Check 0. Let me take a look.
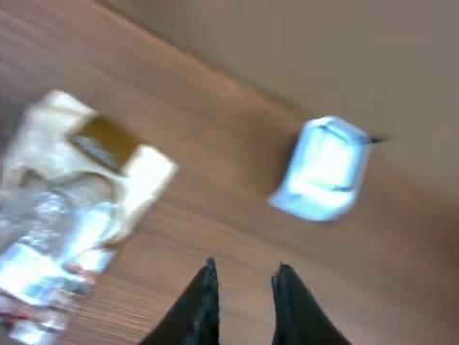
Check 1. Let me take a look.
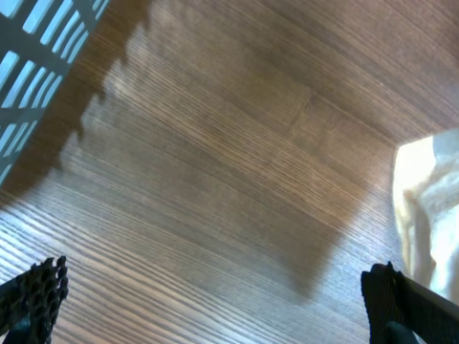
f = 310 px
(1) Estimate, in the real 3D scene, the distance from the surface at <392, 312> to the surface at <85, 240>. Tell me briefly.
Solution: Best guess: 10.4 inches.
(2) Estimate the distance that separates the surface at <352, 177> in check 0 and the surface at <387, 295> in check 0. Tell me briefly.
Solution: About 8.2 inches, straight-line.
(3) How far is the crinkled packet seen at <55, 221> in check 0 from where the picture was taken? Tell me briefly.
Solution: 12.4 inches.
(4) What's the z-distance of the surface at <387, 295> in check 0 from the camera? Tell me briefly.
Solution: Approximately 18.7 inches.
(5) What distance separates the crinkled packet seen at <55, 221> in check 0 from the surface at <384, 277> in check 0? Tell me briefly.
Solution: Best guess: 18.6 inches.
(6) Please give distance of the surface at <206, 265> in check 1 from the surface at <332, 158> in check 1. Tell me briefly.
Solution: approx 6.5 inches
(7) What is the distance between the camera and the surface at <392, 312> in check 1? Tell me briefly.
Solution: I'd say 3.3 inches.
